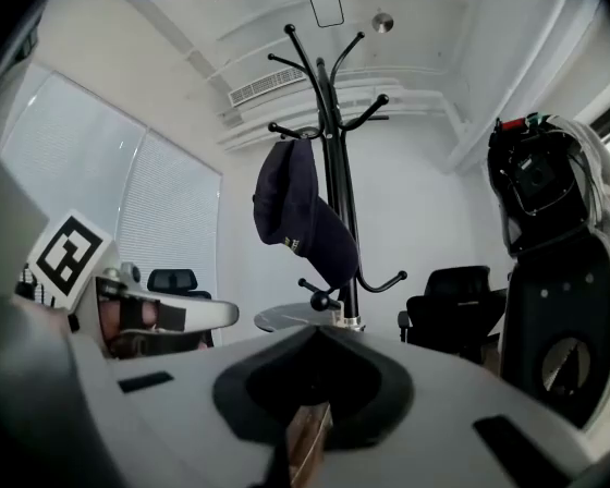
how far is it pixel (203, 161) to pixel (236, 266)
Report lengths in meters.
1.36 metres

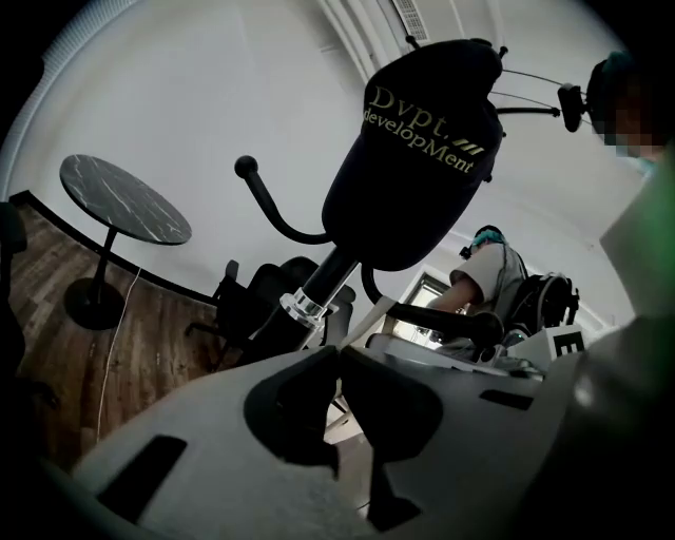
how far is it pixel (198, 273) to pixel (320, 272)
Report lengths in meters.
1.55 metres

